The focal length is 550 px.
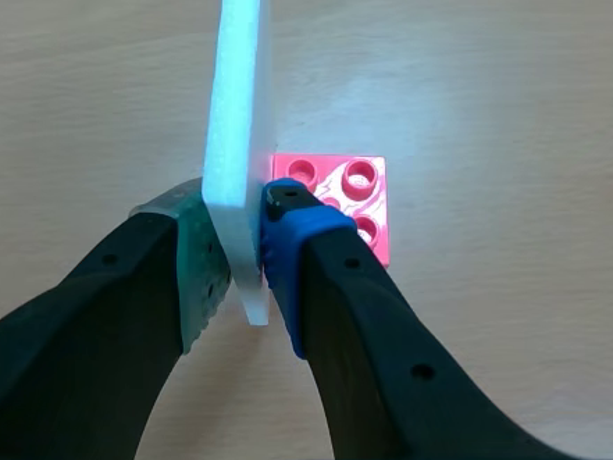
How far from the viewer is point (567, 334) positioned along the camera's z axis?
6.91 inches

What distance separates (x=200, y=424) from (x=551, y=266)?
0.12 meters

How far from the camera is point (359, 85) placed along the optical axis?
196 mm

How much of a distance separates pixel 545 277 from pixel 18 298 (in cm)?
16.7

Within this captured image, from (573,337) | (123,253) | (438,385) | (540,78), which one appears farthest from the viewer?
(540,78)

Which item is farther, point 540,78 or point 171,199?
point 540,78

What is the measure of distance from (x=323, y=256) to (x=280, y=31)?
138 millimetres

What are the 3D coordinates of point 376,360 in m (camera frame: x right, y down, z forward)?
(0.008, 0.015, 0.066)

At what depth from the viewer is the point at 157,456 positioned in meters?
0.16

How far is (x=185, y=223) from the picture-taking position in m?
0.10

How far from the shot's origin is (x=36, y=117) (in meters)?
0.18

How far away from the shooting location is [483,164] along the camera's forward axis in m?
0.19

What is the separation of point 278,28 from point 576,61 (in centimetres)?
11.6

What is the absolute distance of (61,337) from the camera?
0.07 metres

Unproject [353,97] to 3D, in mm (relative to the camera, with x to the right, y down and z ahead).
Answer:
(17, -48, 194)

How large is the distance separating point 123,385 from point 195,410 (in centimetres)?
8.1

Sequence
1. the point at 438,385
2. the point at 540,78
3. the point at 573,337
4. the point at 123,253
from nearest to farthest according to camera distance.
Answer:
the point at 438,385 < the point at 123,253 < the point at 573,337 < the point at 540,78

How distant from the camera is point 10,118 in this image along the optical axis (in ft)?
0.60

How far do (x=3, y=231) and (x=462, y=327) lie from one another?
5.82 inches

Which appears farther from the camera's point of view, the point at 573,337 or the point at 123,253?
the point at 573,337

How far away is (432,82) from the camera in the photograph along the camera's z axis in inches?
7.83

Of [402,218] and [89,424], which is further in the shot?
[402,218]

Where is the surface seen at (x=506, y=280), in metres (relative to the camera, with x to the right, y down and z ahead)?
(0.065, 0.016, 0.179)
